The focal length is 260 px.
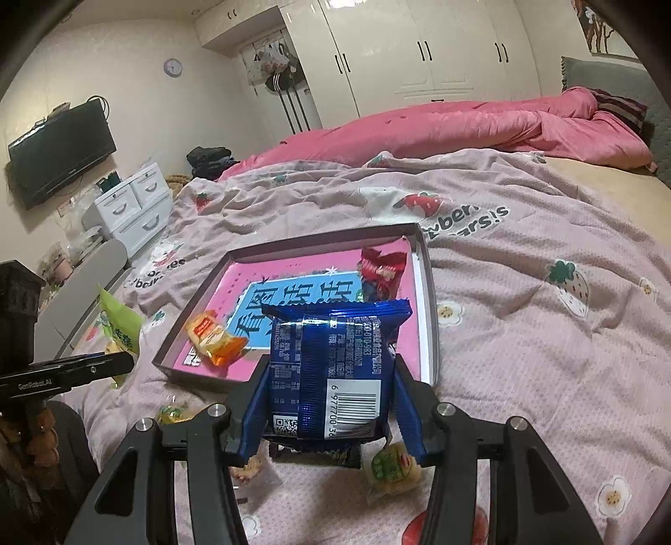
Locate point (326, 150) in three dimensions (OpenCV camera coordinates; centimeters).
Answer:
(-1.6, -40.2, 64.8)

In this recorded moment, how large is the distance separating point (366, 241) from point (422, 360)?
193 millimetres

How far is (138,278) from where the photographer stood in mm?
488

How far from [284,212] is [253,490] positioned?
475 millimetres

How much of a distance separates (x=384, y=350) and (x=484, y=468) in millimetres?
117

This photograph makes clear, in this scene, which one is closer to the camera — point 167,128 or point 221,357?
point 221,357

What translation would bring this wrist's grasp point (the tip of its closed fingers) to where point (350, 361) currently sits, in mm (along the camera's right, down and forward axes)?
(6, -10, -30)

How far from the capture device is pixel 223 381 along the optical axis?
0.675 ft

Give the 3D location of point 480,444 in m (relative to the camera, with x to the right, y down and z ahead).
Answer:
(0.047, 0.048, 0.062)

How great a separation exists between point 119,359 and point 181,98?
2673mm

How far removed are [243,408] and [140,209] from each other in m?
1.650

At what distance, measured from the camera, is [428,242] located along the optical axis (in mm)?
314

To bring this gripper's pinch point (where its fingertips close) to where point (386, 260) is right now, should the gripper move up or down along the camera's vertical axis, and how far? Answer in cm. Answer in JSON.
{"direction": "up", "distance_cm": 5.8}

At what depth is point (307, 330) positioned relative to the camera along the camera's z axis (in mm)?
104

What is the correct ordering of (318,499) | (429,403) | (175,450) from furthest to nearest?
(318,499), (429,403), (175,450)

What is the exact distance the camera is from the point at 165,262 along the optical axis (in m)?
0.500

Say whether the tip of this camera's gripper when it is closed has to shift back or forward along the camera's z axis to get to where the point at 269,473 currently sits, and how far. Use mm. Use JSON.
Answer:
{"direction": "forward", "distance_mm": 30}

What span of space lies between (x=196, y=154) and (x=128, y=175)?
0.823m

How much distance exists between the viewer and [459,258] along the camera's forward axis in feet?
0.893

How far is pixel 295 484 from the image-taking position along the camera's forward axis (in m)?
0.152

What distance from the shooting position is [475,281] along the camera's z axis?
24.2 cm

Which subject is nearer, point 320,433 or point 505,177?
point 320,433

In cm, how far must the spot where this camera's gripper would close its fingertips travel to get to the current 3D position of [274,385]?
3.9

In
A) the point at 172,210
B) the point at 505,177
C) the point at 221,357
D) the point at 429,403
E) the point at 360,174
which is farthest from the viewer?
the point at 172,210

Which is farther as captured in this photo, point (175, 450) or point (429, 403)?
point (429, 403)

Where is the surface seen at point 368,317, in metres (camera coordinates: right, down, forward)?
(0.016, 0.010, 0.111)

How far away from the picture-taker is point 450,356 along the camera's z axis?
19.5 centimetres
